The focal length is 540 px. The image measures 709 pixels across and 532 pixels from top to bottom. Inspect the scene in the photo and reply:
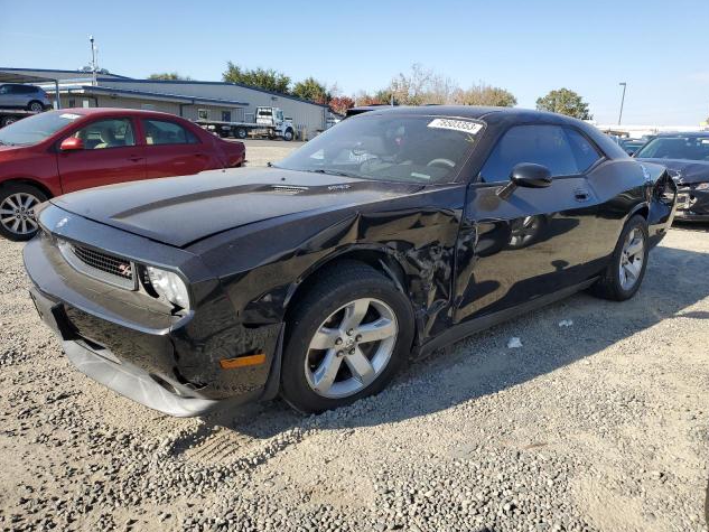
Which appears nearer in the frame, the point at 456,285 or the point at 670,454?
the point at 670,454

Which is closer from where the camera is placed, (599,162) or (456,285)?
(456,285)

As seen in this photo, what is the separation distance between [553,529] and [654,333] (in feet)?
8.32

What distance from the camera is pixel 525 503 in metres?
2.10

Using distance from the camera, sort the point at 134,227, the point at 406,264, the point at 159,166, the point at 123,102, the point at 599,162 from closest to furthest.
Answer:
the point at 134,227 → the point at 406,264 → the point at 599,162 → the point at 159,166 → the point at 123,102

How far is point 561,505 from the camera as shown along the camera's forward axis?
6.87 feet

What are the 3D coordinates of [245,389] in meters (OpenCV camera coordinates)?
(-0.45, 0.51, 2.23)

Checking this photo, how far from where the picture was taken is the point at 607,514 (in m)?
2.05

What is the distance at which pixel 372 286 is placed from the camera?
2525 mm

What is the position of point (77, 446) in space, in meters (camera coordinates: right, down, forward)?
(-1.20, 0.78, 2.34)

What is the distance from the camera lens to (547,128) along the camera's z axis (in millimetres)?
3861

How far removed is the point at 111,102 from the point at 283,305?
42090 mm

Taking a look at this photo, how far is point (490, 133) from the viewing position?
3326mm

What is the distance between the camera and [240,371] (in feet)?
7.17

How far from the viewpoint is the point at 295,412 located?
2628 mm

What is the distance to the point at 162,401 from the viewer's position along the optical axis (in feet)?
7.21

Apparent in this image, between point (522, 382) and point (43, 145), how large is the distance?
233 inches

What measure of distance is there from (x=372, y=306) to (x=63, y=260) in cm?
149

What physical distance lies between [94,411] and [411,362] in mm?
1730

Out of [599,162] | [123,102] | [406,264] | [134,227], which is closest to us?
[134,227]

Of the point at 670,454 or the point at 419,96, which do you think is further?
the point at 419,96

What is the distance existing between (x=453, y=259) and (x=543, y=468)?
43.8 inches

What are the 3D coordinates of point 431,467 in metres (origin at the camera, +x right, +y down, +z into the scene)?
(0.33, 0.85, 2.29)
